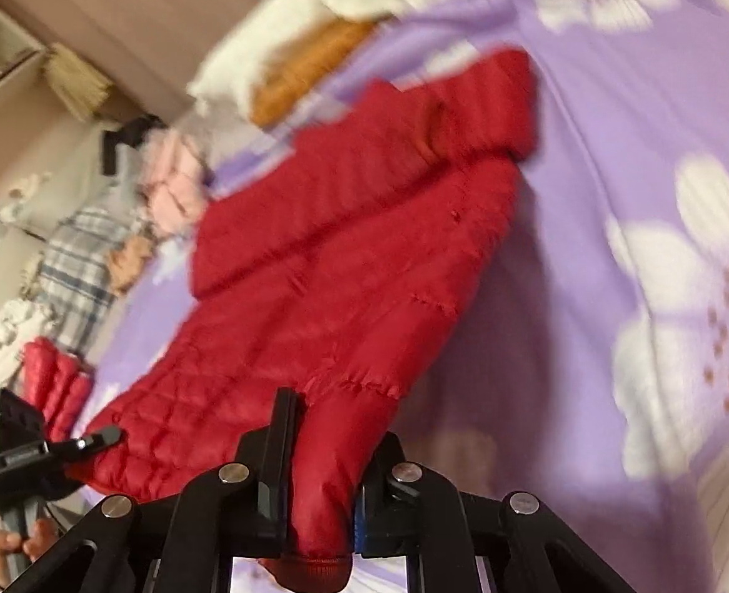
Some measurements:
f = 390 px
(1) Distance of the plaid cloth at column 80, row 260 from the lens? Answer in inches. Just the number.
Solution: 37.0
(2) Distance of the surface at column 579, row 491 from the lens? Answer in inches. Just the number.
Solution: 5.4
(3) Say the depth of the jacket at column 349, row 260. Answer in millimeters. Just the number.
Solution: 308
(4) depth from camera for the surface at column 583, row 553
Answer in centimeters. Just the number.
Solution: 5.5
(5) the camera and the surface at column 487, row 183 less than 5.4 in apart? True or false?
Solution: False
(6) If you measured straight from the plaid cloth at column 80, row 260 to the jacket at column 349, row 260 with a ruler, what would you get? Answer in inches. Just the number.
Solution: 41.8
